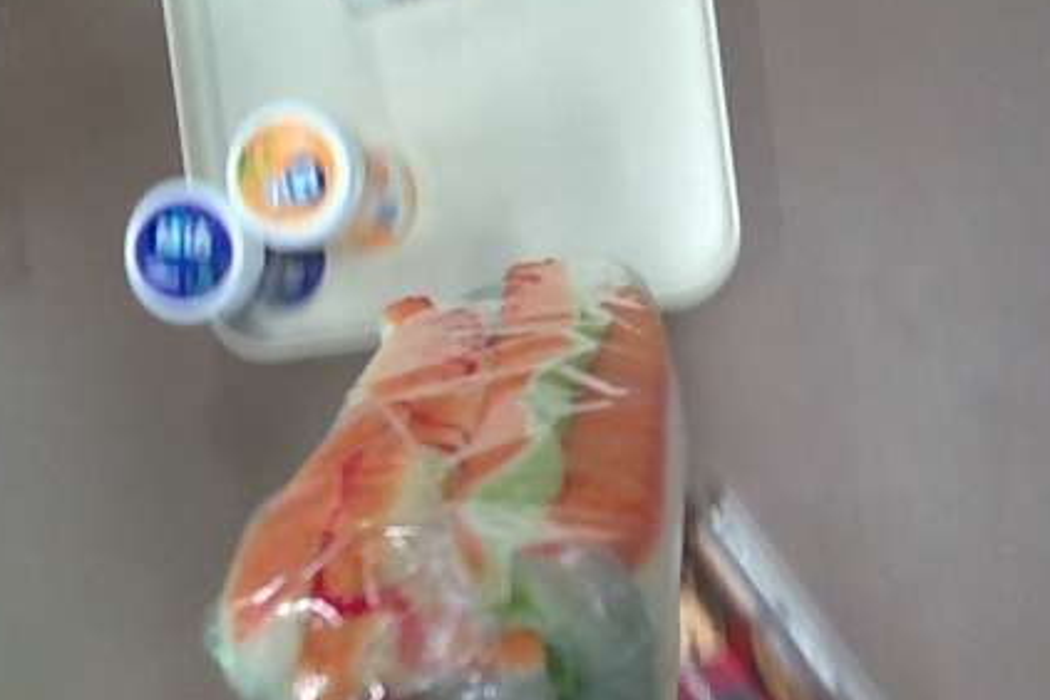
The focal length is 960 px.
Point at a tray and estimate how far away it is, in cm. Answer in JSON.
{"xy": [547, 93], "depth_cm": 45.2}
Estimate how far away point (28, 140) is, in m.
0.50
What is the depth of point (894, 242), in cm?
43.4
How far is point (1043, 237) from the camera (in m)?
0.42
